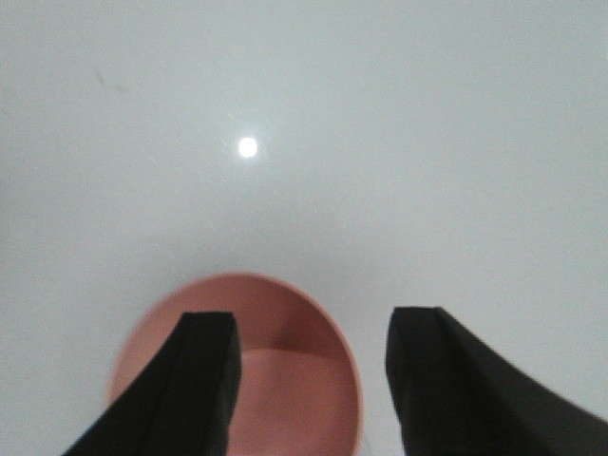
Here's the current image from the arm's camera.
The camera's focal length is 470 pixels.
### checking depth order, the spot at x=305, y=338 or the spot at x=450, y=144 nearer the camera?
The nearer one is the spot at x=305, y=338.

### I'm wondering how far the spot at x=305, y=338 is from the spot at x=298, y=141. Answer in cm.
roughly 15.5 cm

### If I'm looking through this camera, how far away is the spot at x=298, y=141 in cm?
36.2 cm, roughly.

### what is distance of the spot at x=292, y=268 to the camera
Answer in cm.
It's roughly 32.4 cm from the lens.

### Estimate the distance that separates the spot at x=292, y=268 and the spot at x=315, y=137. Answer in cm.
Looks like 10.7 cm.

### Depth estimate for the spot at x=604, y=287, please. Answer in cm.
31.7 cm, roughly.

### Can you tell how far the spot at x=101, y=141 is from the camera in cm?
36.4 cm, roughly.

